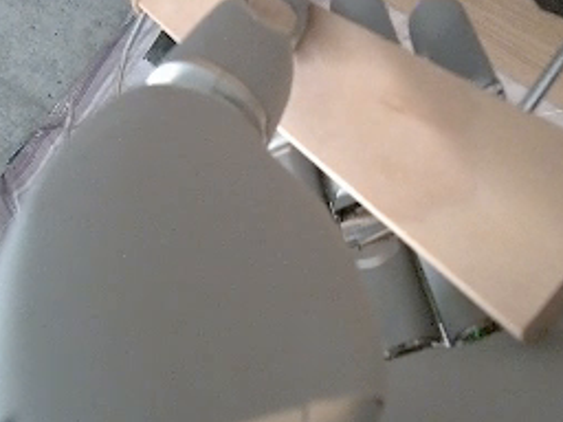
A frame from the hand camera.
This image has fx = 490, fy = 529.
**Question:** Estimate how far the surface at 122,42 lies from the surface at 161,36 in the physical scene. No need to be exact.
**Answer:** I'd say 12 cm.

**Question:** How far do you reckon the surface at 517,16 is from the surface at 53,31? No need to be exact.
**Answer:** I get 86 cm.

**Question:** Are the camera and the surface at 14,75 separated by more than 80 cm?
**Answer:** Yep.

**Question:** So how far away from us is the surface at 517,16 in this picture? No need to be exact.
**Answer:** Roughly 44 cm.

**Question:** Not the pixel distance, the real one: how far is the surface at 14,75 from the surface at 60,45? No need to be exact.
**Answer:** 10 cm

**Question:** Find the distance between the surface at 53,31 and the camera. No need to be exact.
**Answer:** That's 98 cm.

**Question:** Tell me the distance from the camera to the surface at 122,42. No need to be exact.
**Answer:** Somewhere near 98 cm.

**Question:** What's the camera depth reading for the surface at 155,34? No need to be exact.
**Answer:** 92 cm.

